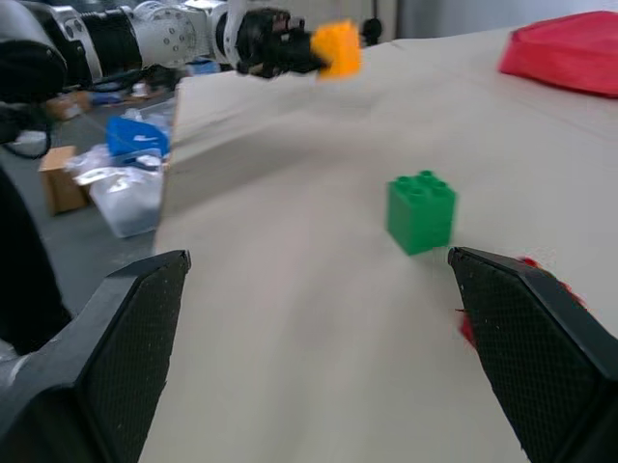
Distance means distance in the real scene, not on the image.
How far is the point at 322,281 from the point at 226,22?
0.301 m

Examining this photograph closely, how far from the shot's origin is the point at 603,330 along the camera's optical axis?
0.062m

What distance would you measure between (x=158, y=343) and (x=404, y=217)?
0.183m

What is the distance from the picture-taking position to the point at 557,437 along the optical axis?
2.45 inches

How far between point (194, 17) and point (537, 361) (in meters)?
0.427

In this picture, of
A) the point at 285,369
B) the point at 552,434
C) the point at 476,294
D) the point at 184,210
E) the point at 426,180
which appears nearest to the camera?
the point at 552,434

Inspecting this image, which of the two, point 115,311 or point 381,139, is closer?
point 115,311

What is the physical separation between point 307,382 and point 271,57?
32.5 centimetres

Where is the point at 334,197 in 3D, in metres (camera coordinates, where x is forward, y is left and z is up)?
(0.304, -0.024, 0.027)

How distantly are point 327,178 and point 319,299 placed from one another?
0.139 m

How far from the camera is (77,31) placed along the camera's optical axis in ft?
1.069

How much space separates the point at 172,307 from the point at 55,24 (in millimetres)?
342

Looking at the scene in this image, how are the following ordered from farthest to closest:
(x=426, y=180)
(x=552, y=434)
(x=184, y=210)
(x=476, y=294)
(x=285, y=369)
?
(x=184, y=210), (x=426, y=180), (x=285, y=369), (x=476, y=294), (x=552, y=434)

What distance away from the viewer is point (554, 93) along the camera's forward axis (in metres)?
0.443

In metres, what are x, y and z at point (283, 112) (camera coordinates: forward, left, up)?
(0.475, 0.026, 0.148)

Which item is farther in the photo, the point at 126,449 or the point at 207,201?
the point at 207,201

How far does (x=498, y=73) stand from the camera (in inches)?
20.57

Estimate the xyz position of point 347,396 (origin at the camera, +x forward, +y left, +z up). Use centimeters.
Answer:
(16.9, -1.9, -7.5)

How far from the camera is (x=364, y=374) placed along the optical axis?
0.177 meters

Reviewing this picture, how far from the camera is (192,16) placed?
383 mm

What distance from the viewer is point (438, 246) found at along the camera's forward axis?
24.3 cm

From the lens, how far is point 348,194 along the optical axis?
0.999 ft
